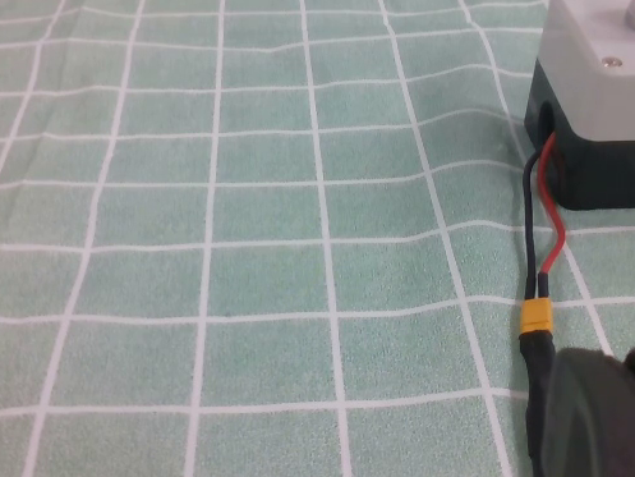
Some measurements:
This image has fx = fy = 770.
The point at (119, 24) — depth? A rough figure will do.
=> Approx. 0.48 m.
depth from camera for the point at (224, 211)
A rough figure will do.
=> Approx. 0.34 m.
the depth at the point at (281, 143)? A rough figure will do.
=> Approx. 0.38 m.
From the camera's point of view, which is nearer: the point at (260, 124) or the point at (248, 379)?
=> The point at (248, 379).
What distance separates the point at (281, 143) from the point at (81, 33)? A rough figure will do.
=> Approx. 0.18 m.
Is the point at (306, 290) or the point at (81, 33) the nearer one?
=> The point at (306, 290).
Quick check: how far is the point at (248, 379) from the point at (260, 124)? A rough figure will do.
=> Approx. 0.16 m.
